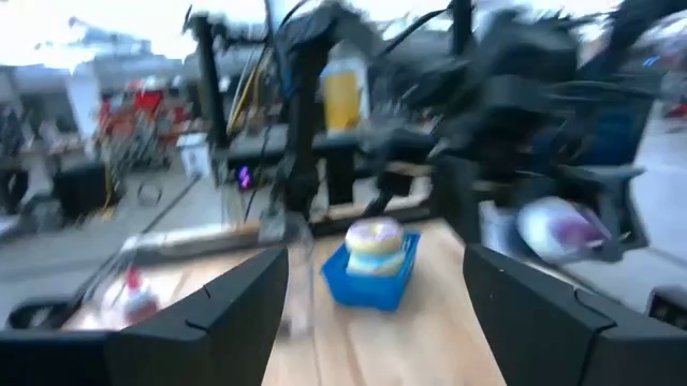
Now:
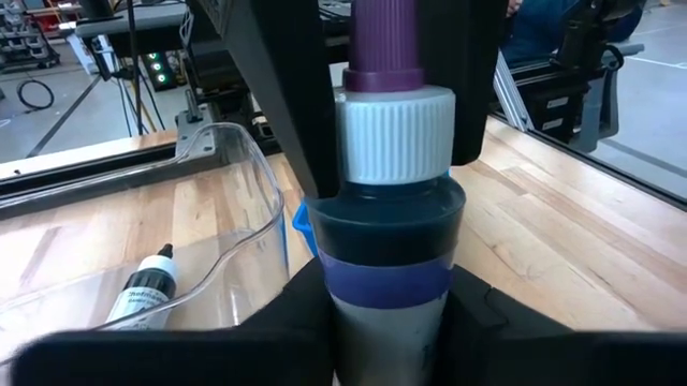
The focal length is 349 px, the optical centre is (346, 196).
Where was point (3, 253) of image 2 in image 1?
[164, 279]
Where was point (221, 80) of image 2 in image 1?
[294, 190]
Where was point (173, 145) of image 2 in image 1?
[257, 231]
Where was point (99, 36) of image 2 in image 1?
[221, 159]
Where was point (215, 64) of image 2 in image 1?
[291, 181]
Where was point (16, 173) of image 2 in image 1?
[167, 239]
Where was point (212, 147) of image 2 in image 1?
[283, 230]
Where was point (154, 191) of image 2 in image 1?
[245, 254]
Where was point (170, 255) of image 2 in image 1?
hidden
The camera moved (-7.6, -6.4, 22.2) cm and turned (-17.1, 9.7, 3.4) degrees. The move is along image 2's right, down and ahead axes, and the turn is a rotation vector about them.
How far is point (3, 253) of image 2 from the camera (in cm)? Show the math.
Same point in image 1: (164, 279)
Lens distortion: small
With the camera's turn undone = (164, 279) rotated by (17.1, -9.7, -3.4) degrees = (91, 190)
Disparity in x = 91 - 3 = 88 px
Pixels from centre = 91 - 346 = -255 px
Depth = (focal length × move right - pixels from centre × move ahead) / disparity = (349 × (-7.6) - (-255) × 22.2) / 88 = (-2652.4 - (-5661)) / 88 = 3008.6 / 88 = 34.2 cm
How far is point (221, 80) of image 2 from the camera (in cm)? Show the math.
Same point in image 1: (294, 190)
Lens distortion: small
With the camera's turn undone = (294, 190) rotated by (17.1, -9.7, -3.4) degrees = (223, 85)
Disparity in y = 85 - 80 = 5 px, too small to triangulate
Depth by eye ≈ 38.6 cm
